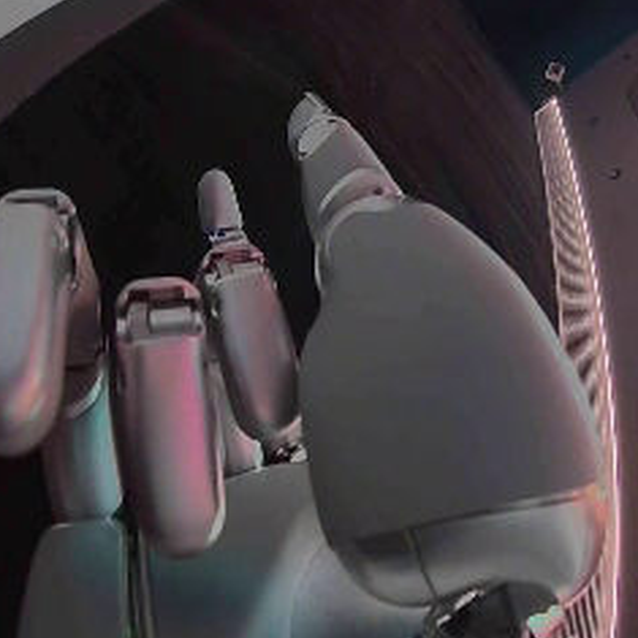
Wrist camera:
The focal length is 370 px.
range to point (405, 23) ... 143 cm
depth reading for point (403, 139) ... 118 cm
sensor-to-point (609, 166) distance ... 162 cm
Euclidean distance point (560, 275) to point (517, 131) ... 87 cm
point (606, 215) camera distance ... 154 cm
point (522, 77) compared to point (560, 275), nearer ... Point (560, 275)
